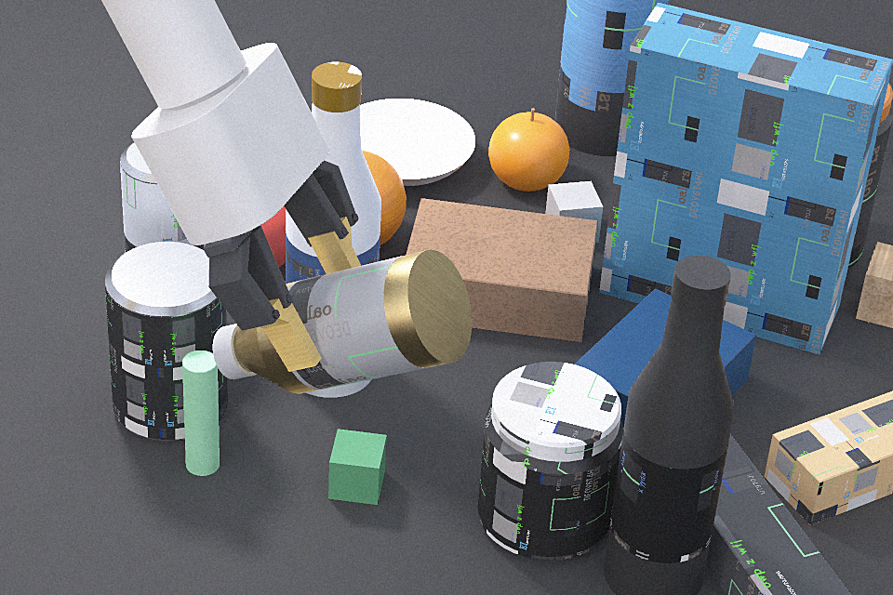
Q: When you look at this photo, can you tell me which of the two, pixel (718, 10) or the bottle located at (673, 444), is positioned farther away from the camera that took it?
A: pixel (718, 10)
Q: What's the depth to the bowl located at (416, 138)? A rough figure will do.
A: 159 centimetres
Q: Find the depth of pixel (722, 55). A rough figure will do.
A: 133 centimetres
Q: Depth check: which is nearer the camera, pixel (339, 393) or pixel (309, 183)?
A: pixel (309, 183)
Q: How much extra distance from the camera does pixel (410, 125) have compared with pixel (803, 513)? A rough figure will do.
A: 31 centimetres
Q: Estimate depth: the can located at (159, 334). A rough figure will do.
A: 126 centimetres
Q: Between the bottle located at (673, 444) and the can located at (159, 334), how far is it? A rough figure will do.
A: 33 centimetres
